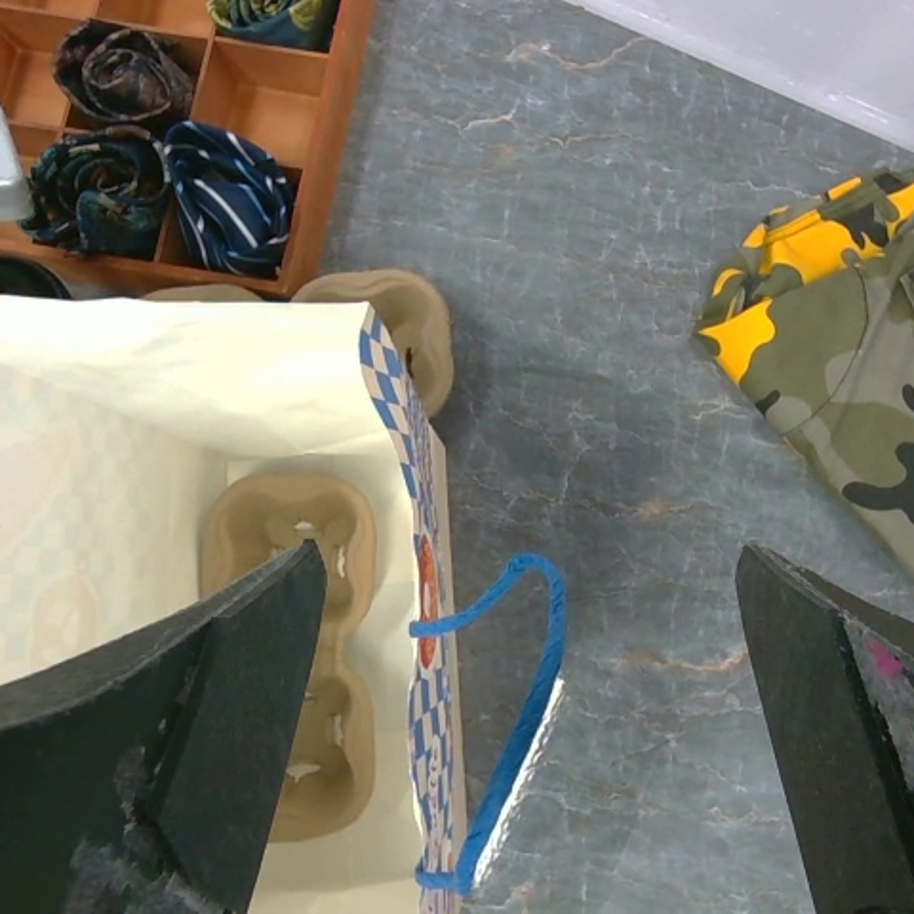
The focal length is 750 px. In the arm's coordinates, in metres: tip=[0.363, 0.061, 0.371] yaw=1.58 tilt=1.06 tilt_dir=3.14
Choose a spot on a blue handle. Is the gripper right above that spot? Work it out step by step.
Blue handle: pixel (459, 880)
Where the gripper would land: (520, 592)
Offset right in the picture ≈ -0.021 m
Offset up in the picture ≈ -0.094 m
Picture right, in the arm's axes = (cos(yaw), sin(yaw)) = (cos(1.58), sin(1.58)) = (-0.009, 1.000)
Picture up, in the arm's axes = (-sin(yaw), cos(yaw)) = (-1.000, -0.009)
Move = offset right * picture right + offset up * picture up = -0.021 * (-0.009, 1.000) + (-0.094) * (-1.000, -0.009) = (0.094, -0.020) m
Target = tip + move = (0.363, 0.061) + (0.094, -0.020) = (0.457, 0.041) m
Length of the move = sqrt(0.094^2 + (-0.020)^2) = 0.096 m
Lined up (within 0.02 m)? 0.096 >= 0.02, so no
